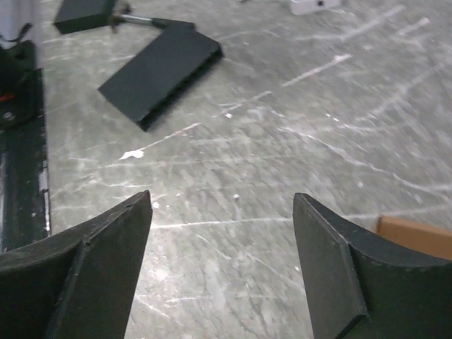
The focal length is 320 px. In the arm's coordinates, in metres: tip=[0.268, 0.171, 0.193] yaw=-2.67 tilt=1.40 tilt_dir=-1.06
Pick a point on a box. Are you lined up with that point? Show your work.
Box: pixel (450, 245)
Where the gripper would land if lowered vertically: (268, 276)
Offset right in the picture ~ 0.145 m
Offset up in the picture ~ 0.007 m
Picture right, in the arm's axes = (cos(yaw), sin(yaw)) = (cos(-2.67), sin(-2.67)) = (-0.891, -0.454)
Picture up, in the arm's axes = (-sin(yaw), cos(yaw)) = (0.454, -0.891)
Move = offset right * picture right + offset up * picture up = 0.145 * (-0.891, -0.454) + 0.007 * (0.454, -0.891) = (-0.126, -0.072) m
New position = tip + move = (0.268, 0.171) + (-0.126, -0.072) = (0.142, 0.099) m
Distance to move = sqrt((-0.126)**2 + (-0.072)**2) = 0.145 m
Lined up (within 0.02 m)? 0.145 >= 0.02, so no
